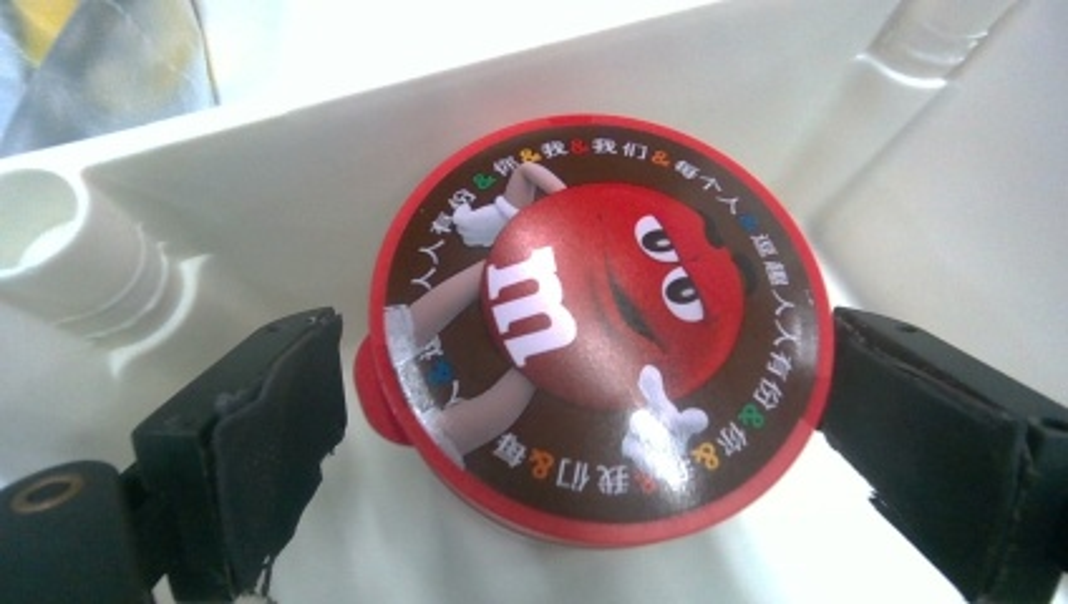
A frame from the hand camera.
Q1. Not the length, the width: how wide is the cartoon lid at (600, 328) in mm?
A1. From the image, the width of the cartoon lid at (600, 328) is estimated at 62 millimeters.

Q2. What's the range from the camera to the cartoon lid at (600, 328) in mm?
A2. In this image, the depth of the cartoon lid at (600, 328) is roughly 71 millimeters.

